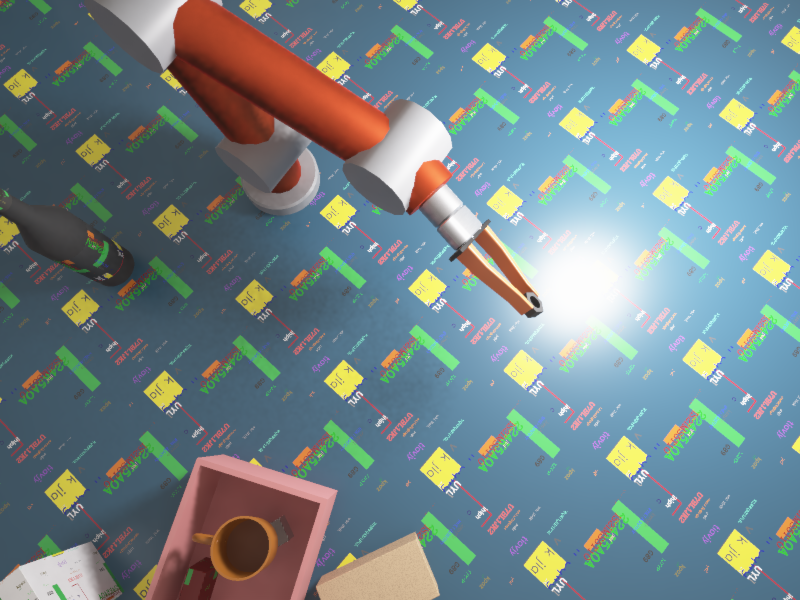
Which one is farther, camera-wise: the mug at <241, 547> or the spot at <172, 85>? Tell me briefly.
The spot at <172, 85>, it's more distant.
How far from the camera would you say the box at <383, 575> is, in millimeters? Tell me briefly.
It's 804 mm away.
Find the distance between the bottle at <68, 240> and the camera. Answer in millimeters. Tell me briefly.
Depth: 802 mm.
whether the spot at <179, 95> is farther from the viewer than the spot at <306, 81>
yes
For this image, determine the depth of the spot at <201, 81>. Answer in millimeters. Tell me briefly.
728 mm, roughly.
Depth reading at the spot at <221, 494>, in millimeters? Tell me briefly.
It's 892 mm away.
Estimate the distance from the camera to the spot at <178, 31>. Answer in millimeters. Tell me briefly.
It's roughly 650 mm from the lens.
